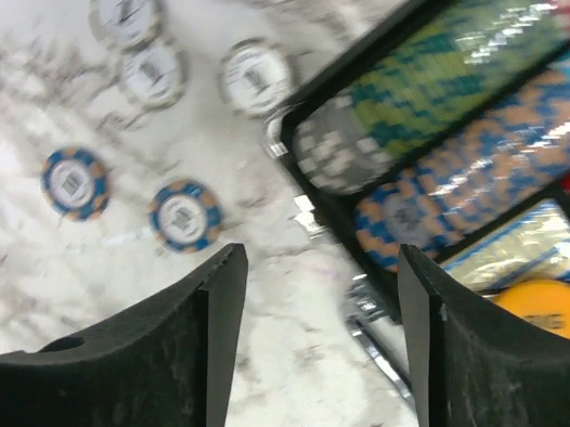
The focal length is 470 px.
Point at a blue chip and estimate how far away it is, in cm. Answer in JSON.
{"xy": [186, 216], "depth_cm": 25.8}
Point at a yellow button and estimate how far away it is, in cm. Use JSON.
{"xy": [546, 302], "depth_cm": 19.9}
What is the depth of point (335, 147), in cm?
19.5
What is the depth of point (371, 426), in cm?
27.3
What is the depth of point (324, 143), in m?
0.197
